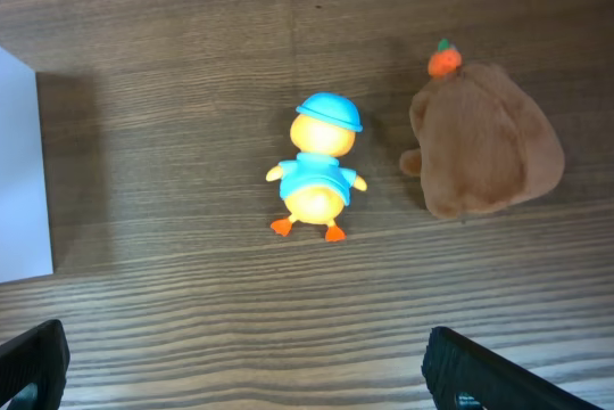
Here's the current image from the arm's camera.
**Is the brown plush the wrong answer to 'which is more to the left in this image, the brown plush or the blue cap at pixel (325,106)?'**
Yes.

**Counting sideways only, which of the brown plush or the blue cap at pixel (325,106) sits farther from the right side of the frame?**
The blue cap.

